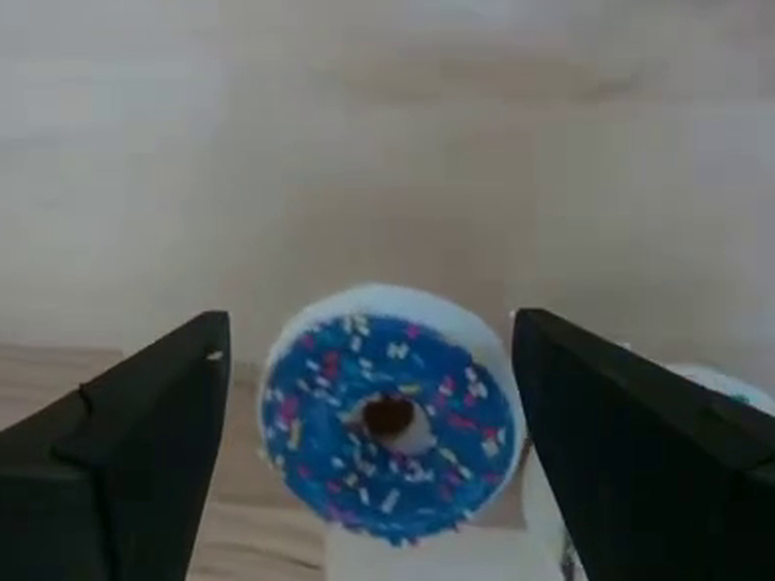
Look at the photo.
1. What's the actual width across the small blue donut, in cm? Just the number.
4
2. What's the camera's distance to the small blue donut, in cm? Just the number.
11
